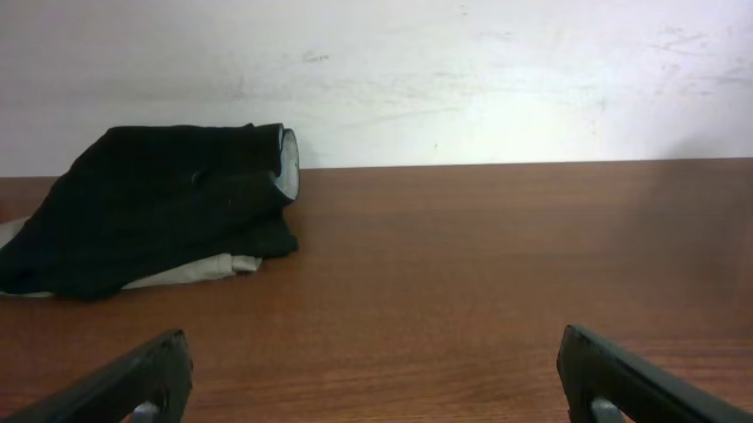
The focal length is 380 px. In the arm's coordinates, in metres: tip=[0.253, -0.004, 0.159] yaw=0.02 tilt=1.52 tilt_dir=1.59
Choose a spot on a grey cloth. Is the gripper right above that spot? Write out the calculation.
Grey cloth: at (220, 266)
Where the gripper would land: below the picture
Error right in the picture ≈ -0.148 m
Error up in the picture ≈ 0.227 m
Picture right, in the arm's axes = (cos(yaw), sin(yaw)) = (cos(0.02), sin(0.02)) = (1.000, 0.020)
Picture up, in the arm's axes = (-sin(yaw), cos(yaw)) = (-0.020, 1.000)
Move = error right · picture right + error up · picture up = -0.148 · (1.000, 0.020) + 0.227 · (-0.020, 1.000) = (-0.153, 0.224) m
Target = tip + move = (0.253, -0.004) + (-0.153, 0.224) = (0.100, 0.220) m
Length of the move = √((-0.153)² + 0.224²) = 0.271 m
Lined up (within 0.02 m)? 0.271 ≥ 0.02, so no
